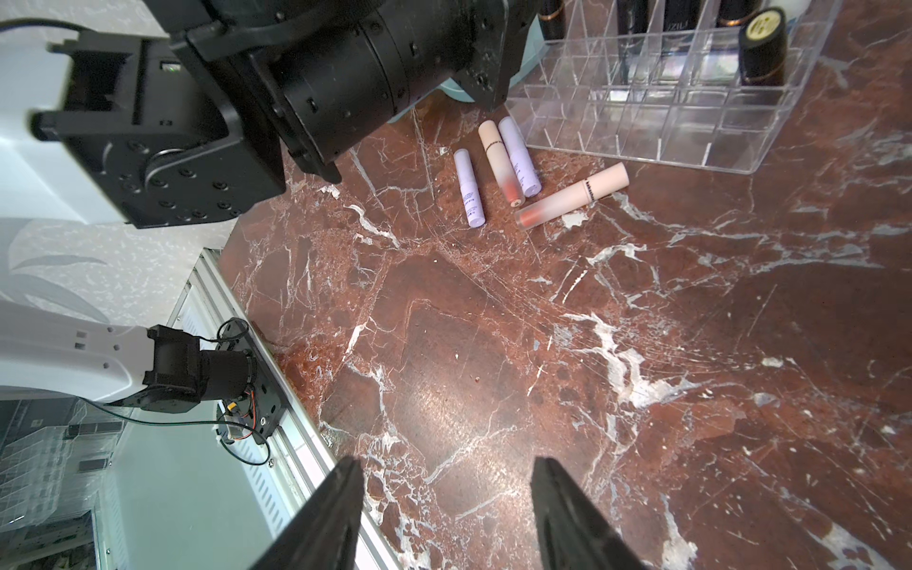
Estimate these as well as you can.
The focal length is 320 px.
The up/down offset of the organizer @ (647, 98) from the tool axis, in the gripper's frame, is 10.0 cm up.
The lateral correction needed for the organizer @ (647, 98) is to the right.
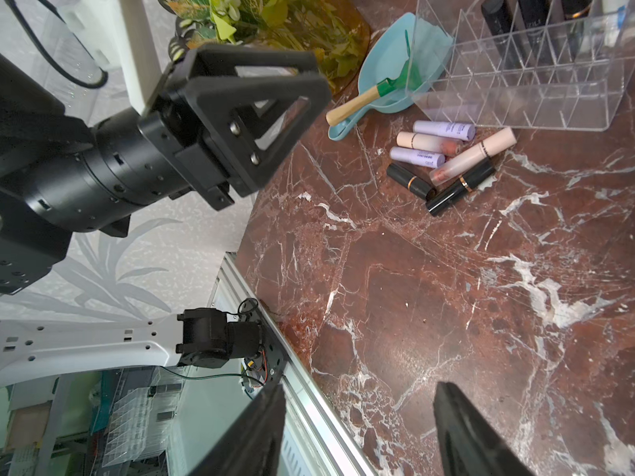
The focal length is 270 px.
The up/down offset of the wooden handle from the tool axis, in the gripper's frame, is 6.2 cm up.
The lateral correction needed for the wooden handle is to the left.
